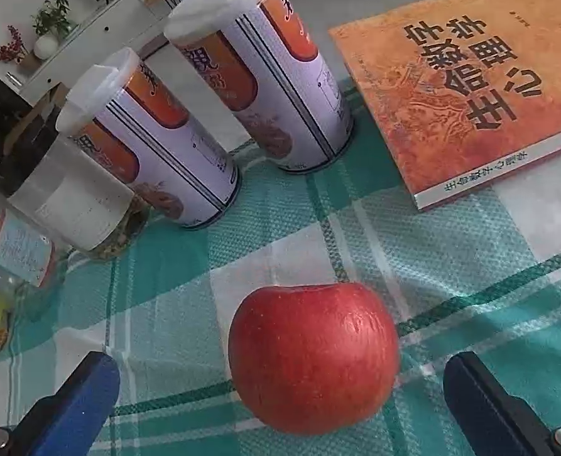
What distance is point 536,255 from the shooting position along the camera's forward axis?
14.8 centimetres

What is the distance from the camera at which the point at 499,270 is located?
0.154 m

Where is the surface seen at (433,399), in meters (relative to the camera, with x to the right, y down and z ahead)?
(0.064, 0.071, 0.142)

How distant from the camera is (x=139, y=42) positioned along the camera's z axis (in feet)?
7.331

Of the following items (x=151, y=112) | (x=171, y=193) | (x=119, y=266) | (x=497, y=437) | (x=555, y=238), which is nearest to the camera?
(x=497, y=437)

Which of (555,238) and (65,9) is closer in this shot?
(555,238)

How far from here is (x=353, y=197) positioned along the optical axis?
8.44 inches

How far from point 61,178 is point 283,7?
18.7cm

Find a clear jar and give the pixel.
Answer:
[71,195]

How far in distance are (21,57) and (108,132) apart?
2.987 m

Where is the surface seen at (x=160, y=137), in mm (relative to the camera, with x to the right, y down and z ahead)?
(-67, -51, 206)

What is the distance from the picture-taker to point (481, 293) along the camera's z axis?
0.154 metres

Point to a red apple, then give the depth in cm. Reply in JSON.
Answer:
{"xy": [314, 357], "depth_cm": 11.7}

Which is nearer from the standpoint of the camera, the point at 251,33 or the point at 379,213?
the point at 251,33

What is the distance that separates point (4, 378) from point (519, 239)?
0.457m

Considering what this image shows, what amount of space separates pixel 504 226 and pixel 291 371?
4.80 inches

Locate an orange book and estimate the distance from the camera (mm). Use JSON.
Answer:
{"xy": [505, 76], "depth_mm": 174}

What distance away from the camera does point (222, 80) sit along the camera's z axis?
0.184 metres

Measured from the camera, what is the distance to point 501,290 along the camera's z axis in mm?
150

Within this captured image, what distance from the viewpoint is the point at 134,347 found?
23.8cm
